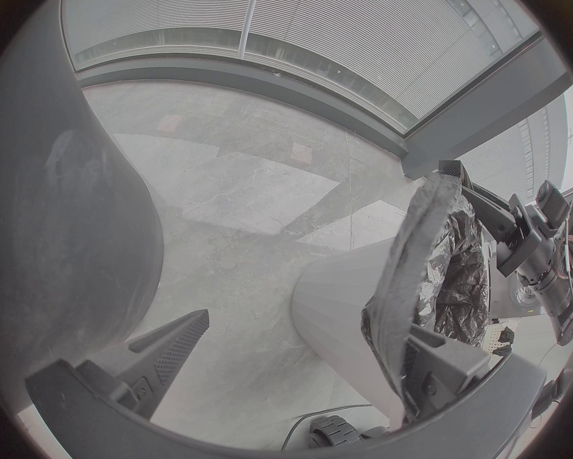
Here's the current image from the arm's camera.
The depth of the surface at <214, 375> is twenty-one centimetres.
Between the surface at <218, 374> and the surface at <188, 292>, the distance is sixteen centimetres.
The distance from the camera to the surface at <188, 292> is twenty-three centimetres.
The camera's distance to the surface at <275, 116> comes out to thirty-one centimetres.
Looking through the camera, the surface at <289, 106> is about thirty-three centimetres away.
